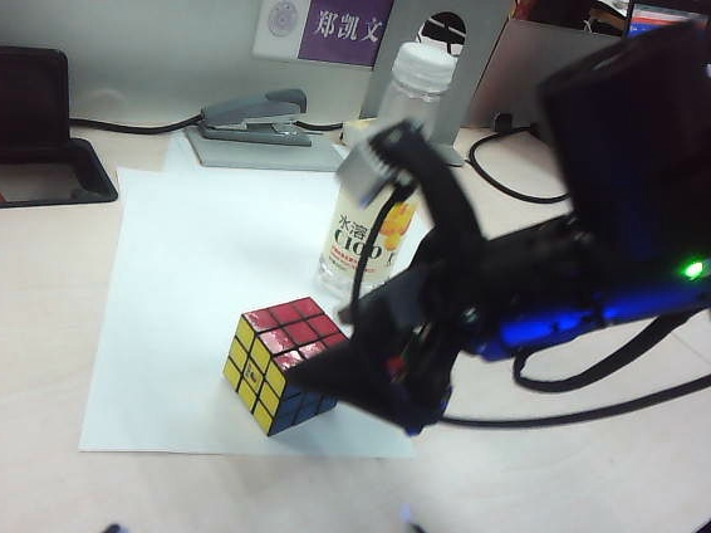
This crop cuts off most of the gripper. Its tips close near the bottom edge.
The Euclidean distance from the gripper fingertips to the bottle near x=422, y=68 is 356mm.
The forward offset of the cube near x=279, y=336 from the gripper's fingertips along the tool axis is 234mm.
